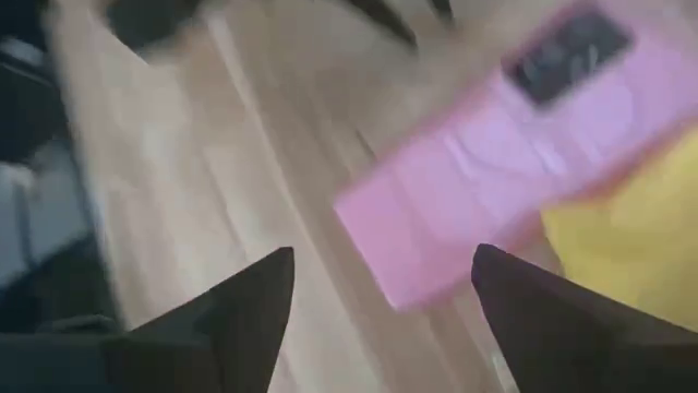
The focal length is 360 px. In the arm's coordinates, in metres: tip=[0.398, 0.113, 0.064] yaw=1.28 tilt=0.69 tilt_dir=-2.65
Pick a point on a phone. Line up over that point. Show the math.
Phone: pixel (507, 164)
Where the gripper would land: (444, 252)
Offset right in the image ≈ 0.029 m
Offset up in the image ≈ 0.039 m
Image right, in the arm's axes = (cos(yaw), sin(yaw)) = (cos(1.28), sin(1.28)) = (0.287, 0.958)
Image up, in the arm's axes = (-sin(yaw), cos(yaw)) = (-0.958, 0.287)
Move = offset right * image right + offset up * image up = 0.029 * (0.287, 0.958) + 0.039 * (-0.958, 0.287) = (-0.029, 0.039) m
Target = tip + move = (0.398, 0.113) + (-0.029, 0.039) = (0.369, 0.152) m
Distance to move = sqrt((-0.029)^2 + 0.039^2) = 0.049 m
Lined up already (within 0.02 m)? 0.049 >= 0.02, so no
